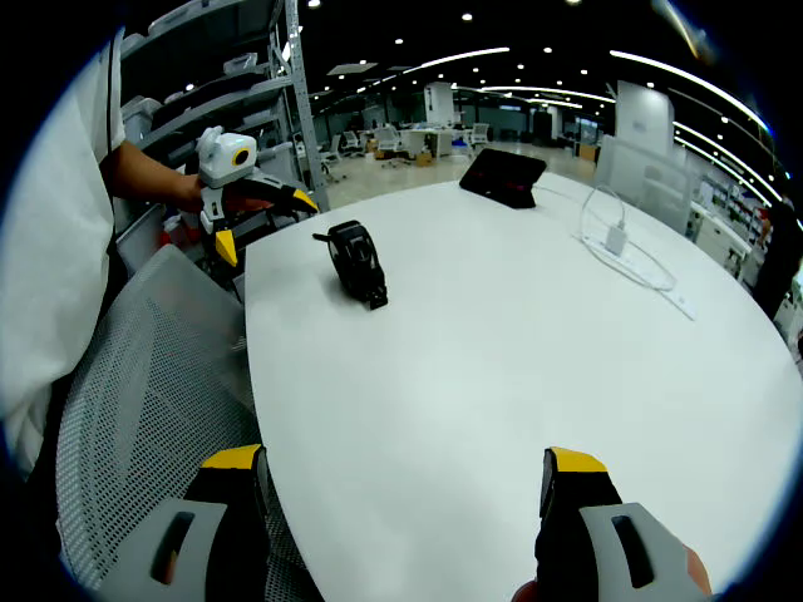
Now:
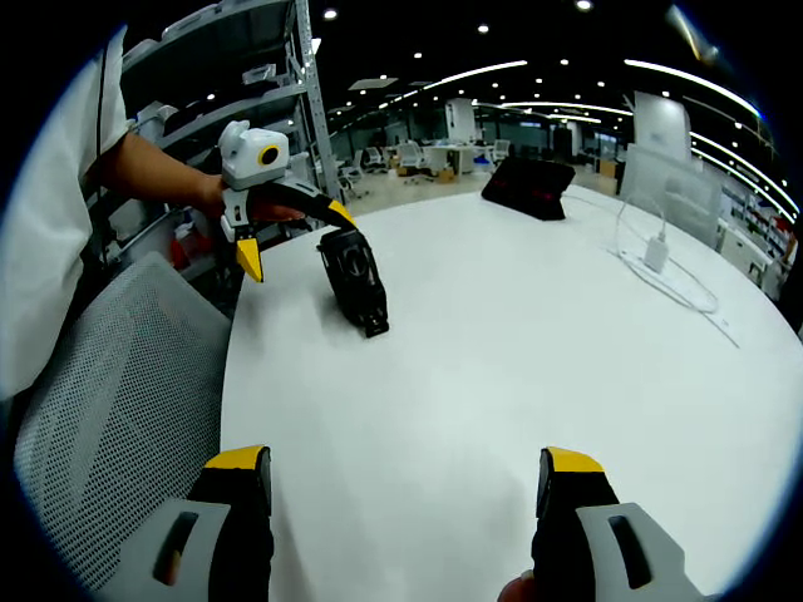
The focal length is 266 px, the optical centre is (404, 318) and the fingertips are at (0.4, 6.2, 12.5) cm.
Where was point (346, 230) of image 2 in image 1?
[350, 223]
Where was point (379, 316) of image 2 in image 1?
[380, 293]
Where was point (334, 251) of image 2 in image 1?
[343, 241]
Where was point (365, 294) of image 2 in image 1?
[368, 275]
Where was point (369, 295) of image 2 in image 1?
[371, 276]
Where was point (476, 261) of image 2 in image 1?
[456, 246]
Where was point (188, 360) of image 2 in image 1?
[212, 340]
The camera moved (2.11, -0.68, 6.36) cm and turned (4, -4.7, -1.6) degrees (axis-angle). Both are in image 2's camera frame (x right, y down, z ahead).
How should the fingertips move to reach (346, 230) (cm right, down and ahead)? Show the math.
Match in image 1: (350, 223)
Lens distortion: small
With the camera's turn undone = (350, 223) rotated by (-4, 4.7, 1.6) degrees = (376, 243)
Disparity in x = 376 − 346 = 30 px
Pixels from centre = 376 − 404 = -28 px
Depth = (focal length × move right − pixels from centre × move ahead) ÷ disparity = (266 × 2.11 − (-28) × 6.36) ÷ 30 = (561.26 − (-178.08)) ÷ 30 = 739.34 ÷ 30 = 24.6 cm
Right of the camera ≈ -5.7 cm
Down from the camera ≈ -8.7 cm
Offset = (right, down, depth) − fingertips = (-5.7, -8.7, 24.6) − (0.4, 6.2, 12.5) = (-6.1, -14.9, 12.1) cm
Between the fingers? no
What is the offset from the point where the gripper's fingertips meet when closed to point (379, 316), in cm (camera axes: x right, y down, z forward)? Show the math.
Match in image 1: (380, 293)
Lens distortion: small
With the camera's turn undone = (380, 293) rotated by (-4, 4.7, 1.6) degrees = (402, 311)
Disparity in x = 402 − 379 = 23 px
Pixels from centre = 402 − 404 = -2 px
Depth = (focal length × move right − pixels from centre × move ahead) ÷ disparity = (266 × 2.11 − (-2) × 6.36) ÷ 23 = (561.26 − (-12.72)) ÷ 23 = 573.98 ÷ 23 = 25.0 cm
Right of the camera = (x − centre x) × depth ÷ focal length = (379 − 404) × 25.0 ÷ 266 = -2.3 cm
Down from the camera = (y − centre y) × depth ÷ focal length = (316 − 318) × 25.0 ÷ 266 = -0.2 cm
Offset = (right, down, depth) − fingertips = (-2.3, -0.2, 25.0) − (0.4, 6.2, 12.5) = (-2.7, -6.4, 12.5) cm
Between the fingers? no
